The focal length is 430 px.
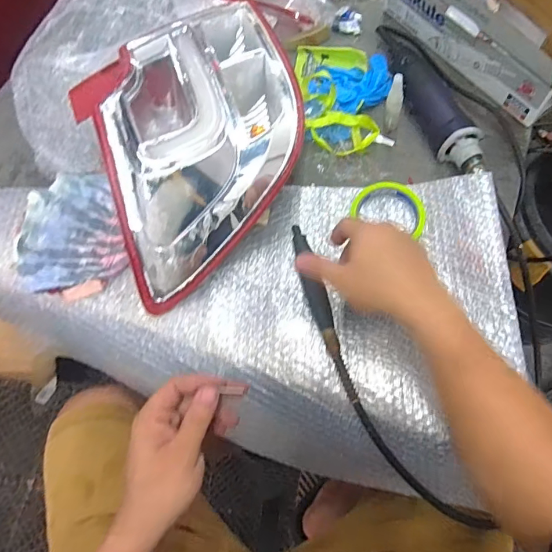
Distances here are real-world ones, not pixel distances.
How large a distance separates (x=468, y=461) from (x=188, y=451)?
9.80 inches

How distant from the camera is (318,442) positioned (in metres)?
0.53

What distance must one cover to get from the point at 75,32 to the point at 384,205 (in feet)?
1.81

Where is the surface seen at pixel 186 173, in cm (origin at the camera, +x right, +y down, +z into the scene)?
(-9.2, -11.1, 46.6)

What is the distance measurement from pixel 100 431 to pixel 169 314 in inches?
6.40

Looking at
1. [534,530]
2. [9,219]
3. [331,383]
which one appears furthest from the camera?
[9,219]

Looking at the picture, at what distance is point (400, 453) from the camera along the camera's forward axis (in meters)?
0.48

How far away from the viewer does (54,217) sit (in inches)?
23.08

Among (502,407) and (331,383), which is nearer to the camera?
(502,407)

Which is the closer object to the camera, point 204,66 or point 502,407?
point 502,407

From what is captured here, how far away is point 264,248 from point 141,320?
168 mm

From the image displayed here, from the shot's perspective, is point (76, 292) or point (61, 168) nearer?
point (76, 292)

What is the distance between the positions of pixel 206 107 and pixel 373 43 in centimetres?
35.0

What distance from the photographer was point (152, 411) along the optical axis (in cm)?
42.1

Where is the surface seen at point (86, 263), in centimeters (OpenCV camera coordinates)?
(-22.8, -2.0, 56.9)

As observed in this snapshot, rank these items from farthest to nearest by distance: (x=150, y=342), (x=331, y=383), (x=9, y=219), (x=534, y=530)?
(x=9, y=219), (x=150, y=342), (x=331, y=383), (x=534, y=530)

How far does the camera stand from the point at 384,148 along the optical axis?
1.941 feet

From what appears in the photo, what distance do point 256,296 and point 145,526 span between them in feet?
0.80

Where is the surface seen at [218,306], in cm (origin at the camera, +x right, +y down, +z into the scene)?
(-6.5, 3.3, 54.1)

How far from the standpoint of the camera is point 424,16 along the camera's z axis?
1.986ft

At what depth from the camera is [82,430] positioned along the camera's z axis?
22.66 inches

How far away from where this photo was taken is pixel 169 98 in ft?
1.85

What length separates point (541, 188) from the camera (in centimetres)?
66.0
